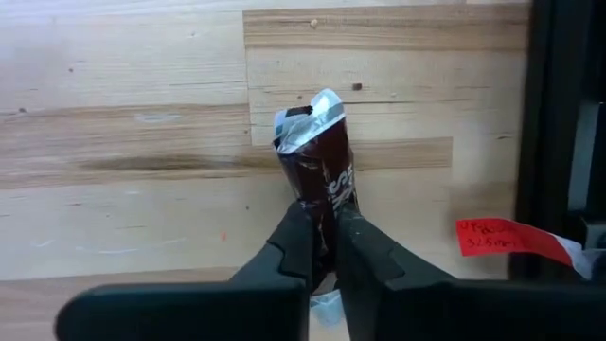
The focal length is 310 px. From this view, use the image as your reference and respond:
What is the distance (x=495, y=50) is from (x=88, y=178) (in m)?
0.14

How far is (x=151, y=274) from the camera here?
111 mm

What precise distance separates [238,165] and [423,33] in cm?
7.5

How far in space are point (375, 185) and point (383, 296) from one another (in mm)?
56

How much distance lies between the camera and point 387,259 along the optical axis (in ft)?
0.22

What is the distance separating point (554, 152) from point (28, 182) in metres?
0.17

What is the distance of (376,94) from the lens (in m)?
0.10

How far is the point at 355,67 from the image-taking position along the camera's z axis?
0.10m

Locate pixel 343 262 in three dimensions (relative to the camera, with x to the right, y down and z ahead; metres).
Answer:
(0.012, 0.025, 0.085)

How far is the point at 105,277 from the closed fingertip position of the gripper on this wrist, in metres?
0.08

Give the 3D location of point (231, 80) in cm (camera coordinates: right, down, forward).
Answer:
(-2.2, -2.9, 9.9)

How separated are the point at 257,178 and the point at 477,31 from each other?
8.8cm

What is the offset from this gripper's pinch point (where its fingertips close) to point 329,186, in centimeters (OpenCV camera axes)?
(-0.2, -1.4, -1.8)

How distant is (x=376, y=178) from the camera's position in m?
0.11

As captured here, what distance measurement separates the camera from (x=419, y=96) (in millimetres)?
103

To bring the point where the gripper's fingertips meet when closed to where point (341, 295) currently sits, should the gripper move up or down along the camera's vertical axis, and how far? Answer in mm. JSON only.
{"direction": "down", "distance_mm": 18}

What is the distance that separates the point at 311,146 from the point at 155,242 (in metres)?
0.07

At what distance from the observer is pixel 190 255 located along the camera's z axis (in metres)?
0.11

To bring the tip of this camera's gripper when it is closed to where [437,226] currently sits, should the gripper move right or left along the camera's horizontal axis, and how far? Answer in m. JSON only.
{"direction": "right", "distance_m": 0.040}

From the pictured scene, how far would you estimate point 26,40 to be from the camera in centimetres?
9.3

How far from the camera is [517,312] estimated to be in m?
0.04

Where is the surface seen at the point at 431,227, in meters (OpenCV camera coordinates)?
(0.048, 0.021, 0.113)
